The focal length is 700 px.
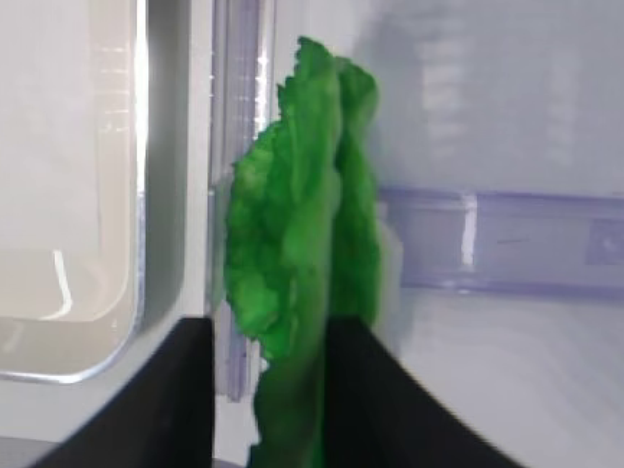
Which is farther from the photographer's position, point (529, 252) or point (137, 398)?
point (529, 252)

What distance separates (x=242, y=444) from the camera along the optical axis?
0.830 feet

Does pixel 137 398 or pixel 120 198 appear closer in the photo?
pixel 137 398

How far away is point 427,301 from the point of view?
23.7 cm

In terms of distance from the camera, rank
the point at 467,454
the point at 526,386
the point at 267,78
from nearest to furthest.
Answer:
the point at 467,454 < the point at 267,78 < the point at 526,386

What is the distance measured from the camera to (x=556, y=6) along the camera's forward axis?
0.213 metres

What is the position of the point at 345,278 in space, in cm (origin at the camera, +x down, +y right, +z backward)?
(0.8, 0.6, -13.1)

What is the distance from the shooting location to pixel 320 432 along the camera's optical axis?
4.66 inches

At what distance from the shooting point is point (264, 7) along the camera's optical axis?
217mm

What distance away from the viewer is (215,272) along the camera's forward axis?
0.773 ft

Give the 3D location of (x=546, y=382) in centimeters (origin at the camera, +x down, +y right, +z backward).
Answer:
(5.0, 7.8, -24.3)

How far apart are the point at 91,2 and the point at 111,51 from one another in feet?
0.052

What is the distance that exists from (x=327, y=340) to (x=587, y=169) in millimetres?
144

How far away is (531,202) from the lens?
0.228 metres

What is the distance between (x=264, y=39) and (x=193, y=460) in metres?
0.152

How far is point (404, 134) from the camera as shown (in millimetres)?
224

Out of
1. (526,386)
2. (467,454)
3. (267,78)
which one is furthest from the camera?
(526,386)

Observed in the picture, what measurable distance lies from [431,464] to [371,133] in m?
0.159

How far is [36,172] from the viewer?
0.228 meters

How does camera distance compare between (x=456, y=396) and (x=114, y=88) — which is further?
(x=456, y=396)

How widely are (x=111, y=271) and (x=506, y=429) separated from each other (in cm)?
14.6

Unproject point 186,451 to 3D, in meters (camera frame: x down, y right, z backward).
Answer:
(0.028, -0.016, -0.091)

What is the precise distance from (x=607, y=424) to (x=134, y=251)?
16.7cm
